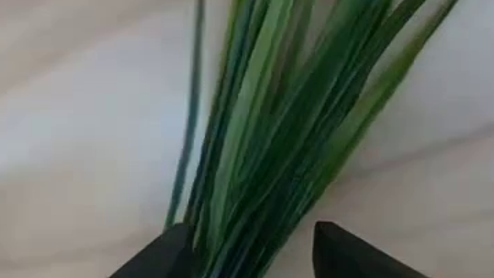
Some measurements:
**move needed by the fingertips to reach the stems located at column 247, row 262, gripper frame
I need it in millimetres. Digits only. Positive means right and down and forward.**
[-1, 9, 5]

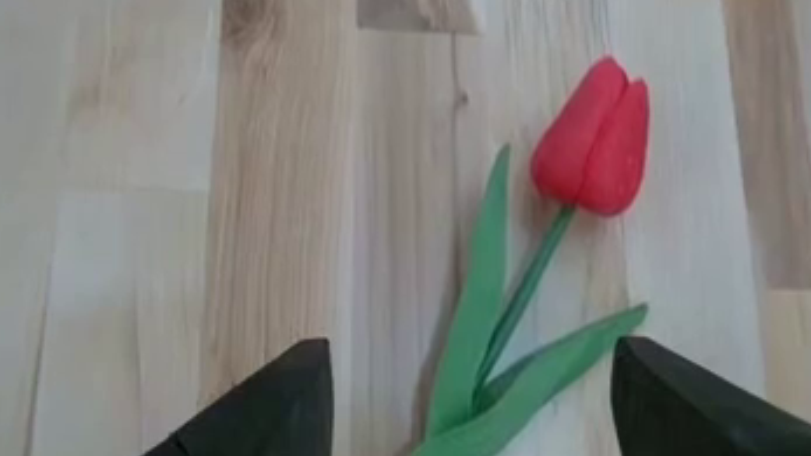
**move needed by the fingertips to reach the tulip located at column 590, row 136, gripper frame
I need it in millimetres. Digits only. Count right and down and forward as positive.**
[43, -9, 118]

